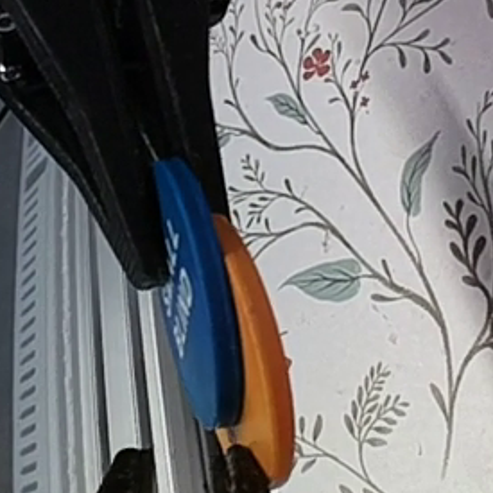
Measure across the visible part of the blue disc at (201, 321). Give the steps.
Actual size ≈ 4.5 cm
Opposite edges: (165, 160), (225, 426)
Size in pixels = sqrt((225 - 165)^2 + (426 - 160)^2) = 273 px
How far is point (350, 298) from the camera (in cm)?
18.9
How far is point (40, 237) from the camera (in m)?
0.38
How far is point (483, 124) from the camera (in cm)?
17.4
